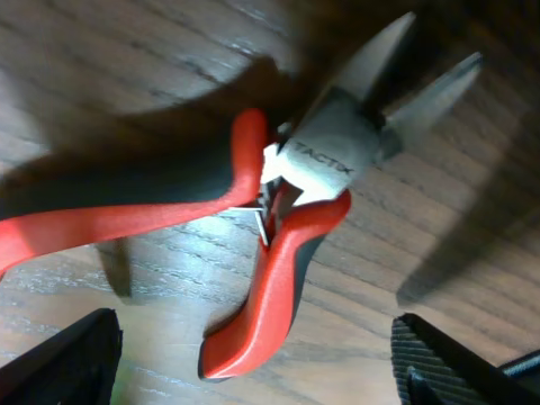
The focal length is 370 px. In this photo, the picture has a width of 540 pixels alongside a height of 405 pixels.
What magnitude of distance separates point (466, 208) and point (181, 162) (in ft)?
0.185

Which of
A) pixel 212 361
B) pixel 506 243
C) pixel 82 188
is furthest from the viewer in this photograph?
pixel 212 361

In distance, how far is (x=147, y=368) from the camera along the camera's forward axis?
0.134m

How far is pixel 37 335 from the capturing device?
0.116 meters

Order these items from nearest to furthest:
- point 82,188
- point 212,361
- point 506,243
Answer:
point 82,188, point 506,243, point 212,361

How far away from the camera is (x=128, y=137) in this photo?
62mm

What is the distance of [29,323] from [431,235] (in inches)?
4.64

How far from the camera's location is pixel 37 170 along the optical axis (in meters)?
0.068

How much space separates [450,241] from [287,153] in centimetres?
5.0

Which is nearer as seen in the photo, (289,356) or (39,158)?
(39,158)

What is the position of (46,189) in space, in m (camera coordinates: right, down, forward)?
(-0.039, -0.002, 0.063)

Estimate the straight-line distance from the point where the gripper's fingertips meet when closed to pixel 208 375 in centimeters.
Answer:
2.3

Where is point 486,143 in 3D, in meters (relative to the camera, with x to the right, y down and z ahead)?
(0.037, -0.010, 0.063)

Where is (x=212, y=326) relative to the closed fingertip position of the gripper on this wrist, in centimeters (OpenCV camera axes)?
(-1.4, 0.4, 1.5)

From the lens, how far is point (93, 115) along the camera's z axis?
0.059 metres

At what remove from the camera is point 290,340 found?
0.116 metres

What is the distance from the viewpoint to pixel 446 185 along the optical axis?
2.74 inches

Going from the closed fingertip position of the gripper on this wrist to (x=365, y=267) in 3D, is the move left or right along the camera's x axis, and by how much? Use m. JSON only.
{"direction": "right", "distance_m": 0.027}

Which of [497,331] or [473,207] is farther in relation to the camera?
[497,331]

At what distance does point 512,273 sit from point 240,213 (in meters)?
0.068

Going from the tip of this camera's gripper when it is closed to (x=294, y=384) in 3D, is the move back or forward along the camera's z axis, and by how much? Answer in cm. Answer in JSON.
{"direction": "forward", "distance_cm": 4.7}

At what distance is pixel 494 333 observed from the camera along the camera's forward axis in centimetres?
11.1

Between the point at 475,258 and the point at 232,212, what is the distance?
5.7cm

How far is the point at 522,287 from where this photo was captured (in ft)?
0.308

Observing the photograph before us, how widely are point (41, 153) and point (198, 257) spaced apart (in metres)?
0.039

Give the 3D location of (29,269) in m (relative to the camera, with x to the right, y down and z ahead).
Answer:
(-0.061, 0.017, 0.090)
